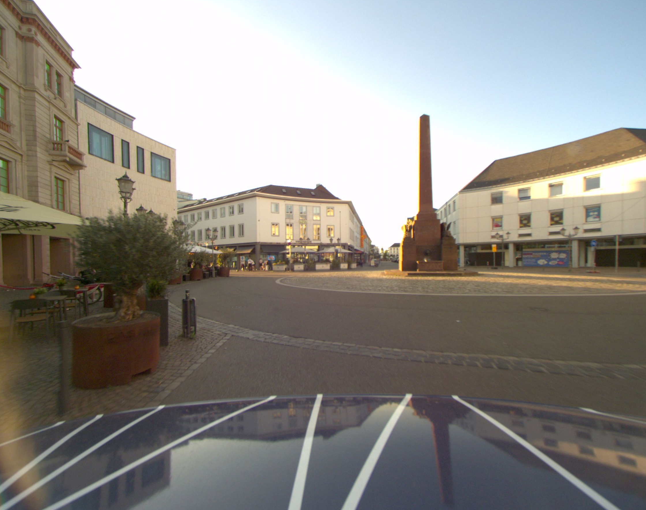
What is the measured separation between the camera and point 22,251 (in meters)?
15.2

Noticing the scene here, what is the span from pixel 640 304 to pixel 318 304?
974 cm

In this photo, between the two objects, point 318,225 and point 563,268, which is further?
point 318,225

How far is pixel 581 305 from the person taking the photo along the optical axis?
25.8 feet

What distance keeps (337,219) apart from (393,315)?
38.1m

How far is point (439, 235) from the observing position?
18475 mm

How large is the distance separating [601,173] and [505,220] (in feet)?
33.2

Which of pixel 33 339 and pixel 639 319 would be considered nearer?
pixel 33 339

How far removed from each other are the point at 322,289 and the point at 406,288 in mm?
4088

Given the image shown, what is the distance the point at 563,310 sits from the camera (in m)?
7.13

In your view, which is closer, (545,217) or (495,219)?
(545,217)

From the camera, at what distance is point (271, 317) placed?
24.4 ft

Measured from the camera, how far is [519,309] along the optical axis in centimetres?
741

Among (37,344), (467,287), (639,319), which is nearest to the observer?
(37,344)

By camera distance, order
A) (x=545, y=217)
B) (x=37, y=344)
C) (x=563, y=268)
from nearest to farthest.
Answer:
(x=37, y=344) → (x=563, y=268) → (x=545, y=217)

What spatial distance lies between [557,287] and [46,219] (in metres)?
17.5

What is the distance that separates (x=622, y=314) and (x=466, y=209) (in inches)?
1483

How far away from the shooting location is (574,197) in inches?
1280

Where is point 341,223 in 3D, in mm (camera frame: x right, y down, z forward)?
(2957, -5173, 44623)

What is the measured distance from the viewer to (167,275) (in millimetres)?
3918

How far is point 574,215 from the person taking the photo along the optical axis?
32.5 meters

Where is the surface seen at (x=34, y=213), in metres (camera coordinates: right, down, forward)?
(-6.02, -0.85, 5.44)

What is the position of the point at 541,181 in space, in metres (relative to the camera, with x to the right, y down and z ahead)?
(28.36, -9.53, 35.00)
